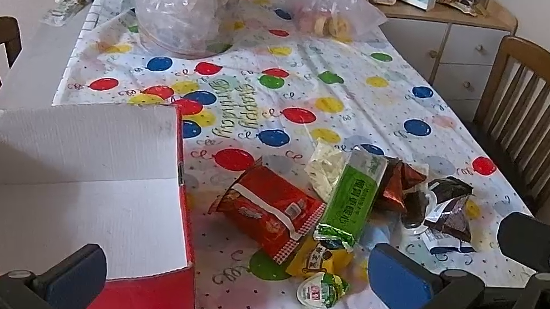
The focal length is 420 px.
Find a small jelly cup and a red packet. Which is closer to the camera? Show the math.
Small jelly cup: pixel (321, 290), depth: about 35.9 cm
Red packet: pixel (271, 212), depth: about 41.0 cm
Comparison: 35.9 < 41.0
Closer: small jelly cup
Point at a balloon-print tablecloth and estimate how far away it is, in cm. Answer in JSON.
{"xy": [332, 106], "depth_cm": 62.2}
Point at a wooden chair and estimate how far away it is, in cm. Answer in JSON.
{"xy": [538, 112], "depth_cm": 96.6}
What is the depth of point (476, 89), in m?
1.137
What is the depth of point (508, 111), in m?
1.068
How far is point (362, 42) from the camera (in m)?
0.824
